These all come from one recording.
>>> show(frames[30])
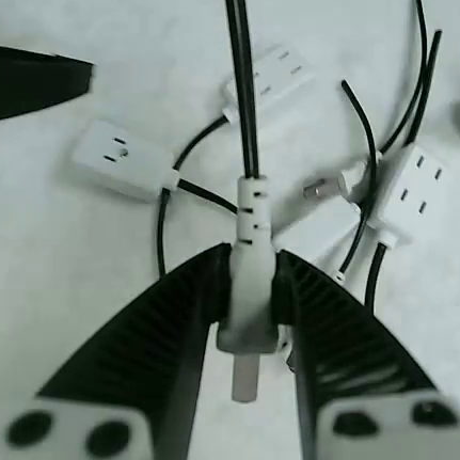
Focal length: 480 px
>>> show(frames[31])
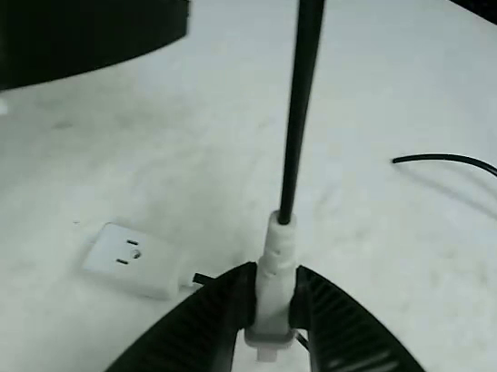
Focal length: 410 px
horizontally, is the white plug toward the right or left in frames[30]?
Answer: left
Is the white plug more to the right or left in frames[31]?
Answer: left
